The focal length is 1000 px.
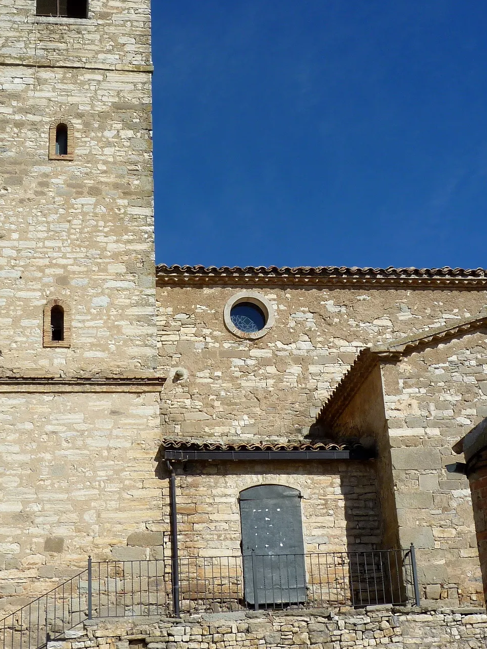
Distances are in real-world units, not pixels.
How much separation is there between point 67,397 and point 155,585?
3178mm

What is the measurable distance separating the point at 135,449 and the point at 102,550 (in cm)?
159

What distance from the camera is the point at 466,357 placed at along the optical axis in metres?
16.3

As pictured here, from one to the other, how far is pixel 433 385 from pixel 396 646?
418cm

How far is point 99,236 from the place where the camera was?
17110 mm

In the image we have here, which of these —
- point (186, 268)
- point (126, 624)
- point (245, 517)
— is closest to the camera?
point (126, 624)

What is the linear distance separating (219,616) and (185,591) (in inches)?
71.3

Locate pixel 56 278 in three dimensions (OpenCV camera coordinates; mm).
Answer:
(-3097, -771, 16686)

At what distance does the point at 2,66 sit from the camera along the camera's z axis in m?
18.0

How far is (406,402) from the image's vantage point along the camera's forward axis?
15.9 meters

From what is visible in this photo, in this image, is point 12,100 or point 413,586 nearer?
point 413,586

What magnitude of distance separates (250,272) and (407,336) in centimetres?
332

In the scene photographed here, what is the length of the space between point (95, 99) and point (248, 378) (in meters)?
5.85

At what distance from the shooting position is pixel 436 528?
598 inches

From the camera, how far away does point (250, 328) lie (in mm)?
19278

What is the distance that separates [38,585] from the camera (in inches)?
580

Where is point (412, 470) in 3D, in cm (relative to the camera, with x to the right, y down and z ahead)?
(258, 224, 1548)

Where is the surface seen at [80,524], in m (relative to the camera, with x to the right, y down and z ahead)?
(-2.41, 2.96, 15.14)

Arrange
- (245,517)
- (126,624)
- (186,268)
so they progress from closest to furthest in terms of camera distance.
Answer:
(126,624) < (245,517) < (186,268)

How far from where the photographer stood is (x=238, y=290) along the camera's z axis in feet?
63.4

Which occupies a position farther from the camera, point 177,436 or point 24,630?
point 177,436

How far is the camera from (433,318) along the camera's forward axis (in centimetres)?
1978
